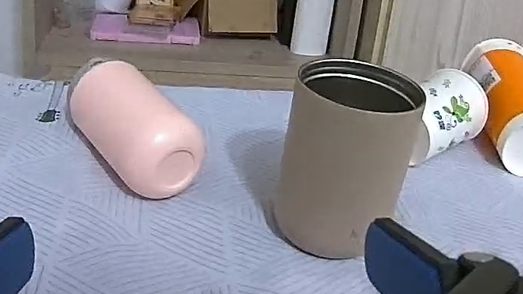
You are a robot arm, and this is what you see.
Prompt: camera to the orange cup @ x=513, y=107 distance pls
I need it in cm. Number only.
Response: 43.7

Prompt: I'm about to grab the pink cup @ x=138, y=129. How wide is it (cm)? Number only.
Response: 6.1

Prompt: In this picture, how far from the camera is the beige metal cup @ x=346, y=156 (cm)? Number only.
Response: 29.6

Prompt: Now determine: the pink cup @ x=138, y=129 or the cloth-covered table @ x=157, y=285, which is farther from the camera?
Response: pink cup

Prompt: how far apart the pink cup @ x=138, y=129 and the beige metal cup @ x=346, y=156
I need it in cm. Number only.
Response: 13.2

